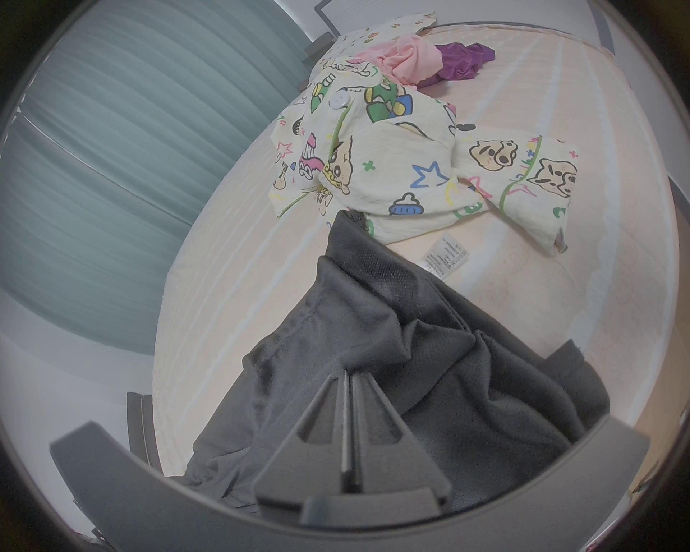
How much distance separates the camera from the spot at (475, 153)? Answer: About 11.7 cm.
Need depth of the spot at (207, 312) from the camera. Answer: About 29.2 cm.
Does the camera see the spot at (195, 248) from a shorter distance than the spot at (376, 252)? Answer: No.
